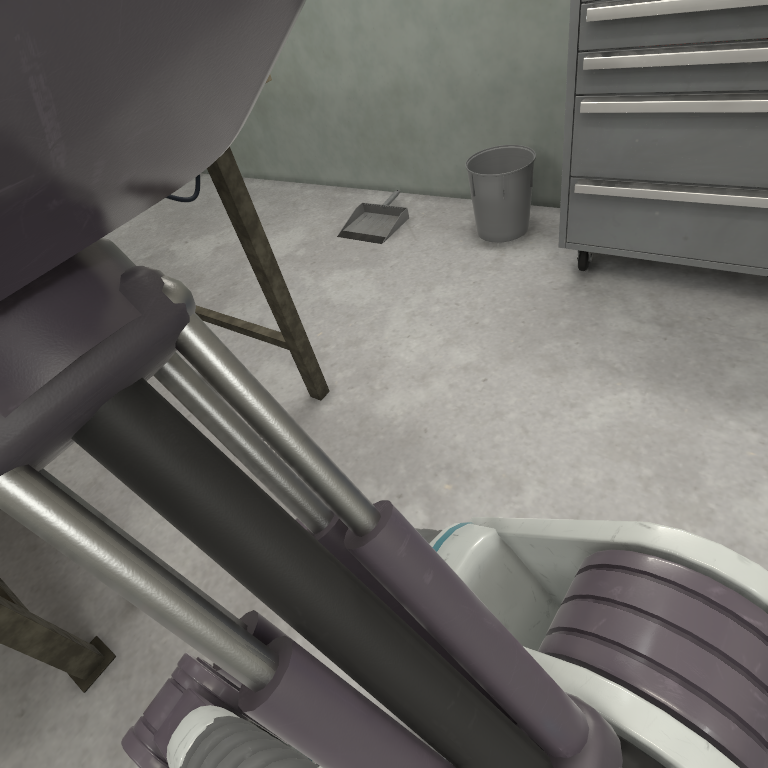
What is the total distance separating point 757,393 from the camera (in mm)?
1178

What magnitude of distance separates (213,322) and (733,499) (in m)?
1.409

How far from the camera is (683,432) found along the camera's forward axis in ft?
3.759

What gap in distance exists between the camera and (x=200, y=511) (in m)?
0.136

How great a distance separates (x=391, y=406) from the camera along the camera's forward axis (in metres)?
1.390

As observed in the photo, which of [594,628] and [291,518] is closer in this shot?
[291,518]

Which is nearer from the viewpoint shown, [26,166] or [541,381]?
[26,166]

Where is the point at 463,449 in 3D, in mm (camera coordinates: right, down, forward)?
(199, 164, 1238)

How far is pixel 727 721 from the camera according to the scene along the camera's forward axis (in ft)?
0.649

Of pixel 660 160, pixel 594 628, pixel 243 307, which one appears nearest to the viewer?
pixel 594 628

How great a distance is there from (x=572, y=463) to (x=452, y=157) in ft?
4.763

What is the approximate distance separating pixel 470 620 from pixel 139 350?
13.3 cm

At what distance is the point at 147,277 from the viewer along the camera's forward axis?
133 mm

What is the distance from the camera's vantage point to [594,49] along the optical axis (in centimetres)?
114.3

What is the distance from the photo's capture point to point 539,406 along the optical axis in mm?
1283

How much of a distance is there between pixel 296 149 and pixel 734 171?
6.495 ft

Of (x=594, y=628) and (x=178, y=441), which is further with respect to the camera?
(x=594, y=628)

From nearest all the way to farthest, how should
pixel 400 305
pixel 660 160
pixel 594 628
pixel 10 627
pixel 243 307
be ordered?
pixel 594 628 → pixel 10 627 → pixel 660 160 → pixel 400 305 → pixel 243 307

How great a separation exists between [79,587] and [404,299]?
1246mm

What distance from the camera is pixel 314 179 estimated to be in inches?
101.76

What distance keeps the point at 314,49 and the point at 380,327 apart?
1311 millimetres

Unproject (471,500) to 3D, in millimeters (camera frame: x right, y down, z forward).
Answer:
(201, 267, 1135)

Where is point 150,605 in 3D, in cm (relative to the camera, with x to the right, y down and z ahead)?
(-5.8, 5.5, 12.3)
